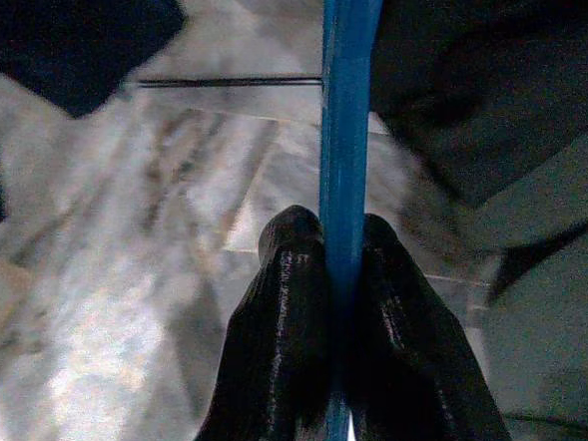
Depth reading at the surface at (11, 280)? No need to be exact.
about 0.74 m
how far away is the surface at (121, 118) from the surface at (247, 2)
No need to be exact.
about 0.46 m
From the surface at (427, 199), how far is the surface at (11, 280)? No need to be exact.
about 0.84 m
How far away from the viewer does the surface at (532, 224) sit? No need to be exact.
about 0.57 m
please estimate depth for the surface at (427, 199)
No need to be exact.
about 0.87 m
So how far away from us is the surface at (247, 2) in this picture? No need to be exact.
about 1.03 m
